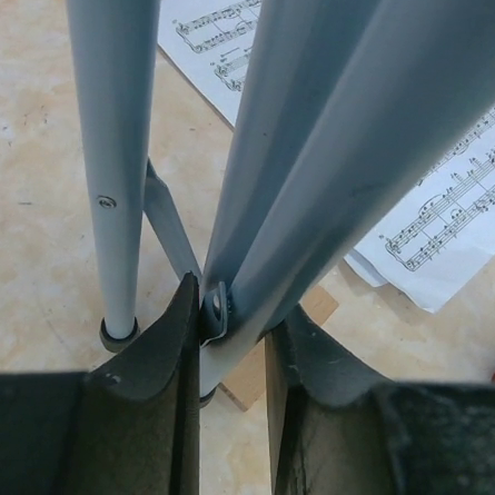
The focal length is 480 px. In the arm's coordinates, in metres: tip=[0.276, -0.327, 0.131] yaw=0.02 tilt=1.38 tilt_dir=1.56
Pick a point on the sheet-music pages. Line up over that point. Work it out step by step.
Sheet-music pages: pixel (472, 184)
Going straight down, the gripper lands at: (211, 373)
Gap right in the picture ≈ 0.175 m
Gap up in the picture ≈ 0.130 m
Picture right, in the arm's axes = (cos(yaw), sin(yaw)) = (cos(0.02), sin(0.02)) = (1.000, 0.020)
Picture up, in the arm's axes = (-sin(yaw), cos(yaw)) = (-0.020, 1.000)
Move = gap right × picture right + gap up × picture up = 0.175 × (1.000, 0.020) + 0.130 × (-0.020, 1.000) = (0.172, 0.134) m
Target = tip + move = (0.276, -0.327) + (0.172, 0.134) = (0.448, -0.193) m
Length of the move = √(0.172² + 0.134²) = 0.218 m
Lined up already (within 0.02 m)? 0.218 ≥ 0.02, so no
